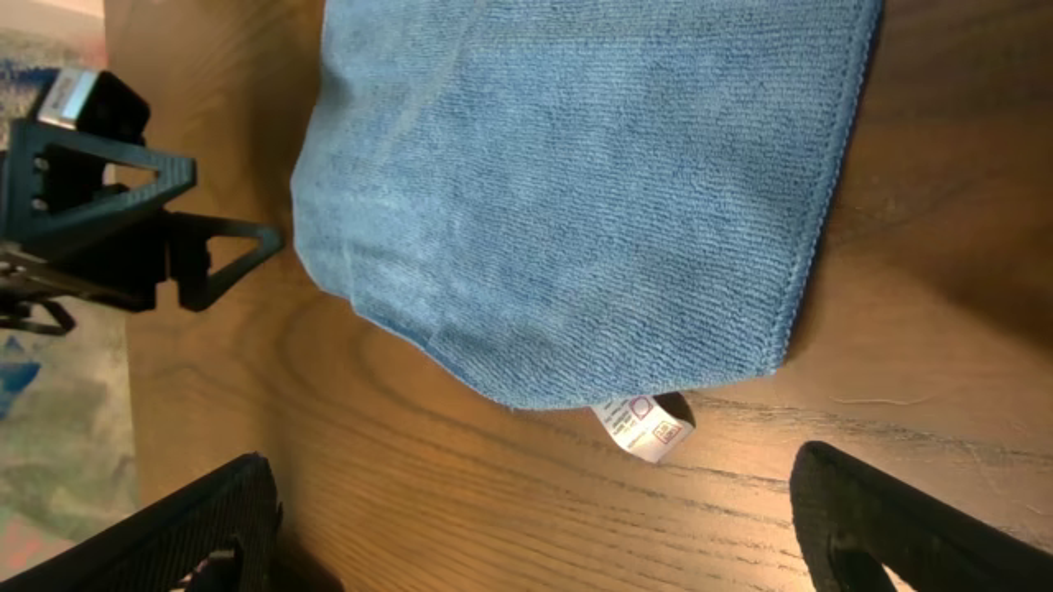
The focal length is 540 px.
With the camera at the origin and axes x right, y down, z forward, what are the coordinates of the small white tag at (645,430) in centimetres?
(4.0, 4.4, 17.2)

